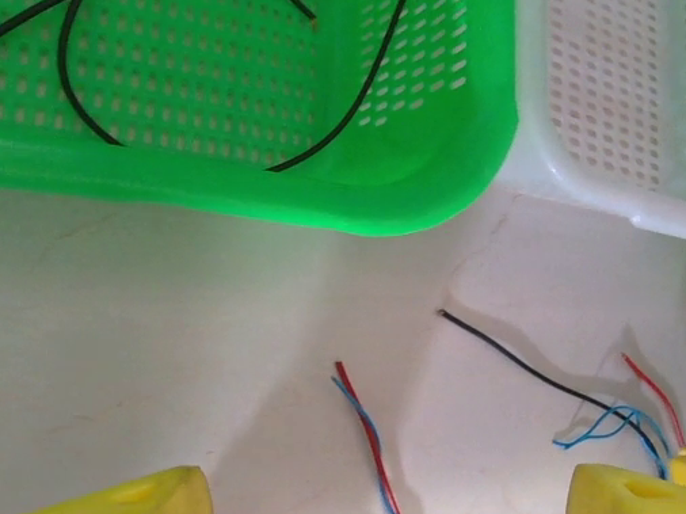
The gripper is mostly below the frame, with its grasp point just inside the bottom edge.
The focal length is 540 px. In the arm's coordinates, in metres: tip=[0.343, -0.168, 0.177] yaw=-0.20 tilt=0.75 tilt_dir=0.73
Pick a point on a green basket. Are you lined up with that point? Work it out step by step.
Green basket: pixel (199, 68)
Where the gripper would land if lowered straight down: (212, 417)
Error right in the picture ~ -0.012 m
Error up in the picture ~ 0.156 m
Picture right, in the arm's axes = (cos(yaw), sin(yaw)) = (cos(-0.20), sin(-0.20)) = (0.980, -0.199)
Picture up, in the arm's axes = (-sin(yaw), cos(yaw)) = (0.199, 0.980)
Move = error right * picture right + error up * picture up = -0.012 * (0.980, -0.199) + 0.156 * (0.199, 0.980) = (0.019, 0.155) m
New position = tip + move = (0.343, -0.168) + (0.019, 0.155) = (0.362, -0.013) m
Distance to move = sqrt(0.019**2 + 0.155**2) = 0.156 m
Lined up (within 0.02 m)? 0.156 >= 0.02, so no
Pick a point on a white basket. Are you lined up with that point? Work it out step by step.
White basket: pixel (667, 79)
Where the gripper would land if lowered straight down: (212, 417)
Error right in the picture ~ 0.312 m
Error up in the picture ~ 0.226 m
Picture right, in the arm's axes = (cos(yaw), sin(yaw)) = (cos(-0.20), sin(-0.20)) = (0.980, -0.199)
Picture up, in the arm's axes = (-sin(yaw), cos(yaw)) = (0.199, 0.980)
Move = error right * picture right + error up * picture up = 0.312 * (0.980, -0.199) + 0.226 * (0.199, 0.980) = (0.351, 0.159) m
New position = tip + move = (0.343, -0.168) + (0.351, 0.159) = (0.694, -0.009) m
Distance to move = sqrt(0.351**2 + 0.159**2) = 0.385 m
Lined up (within 0.02 m)? 0.385 >= 0.02, so no
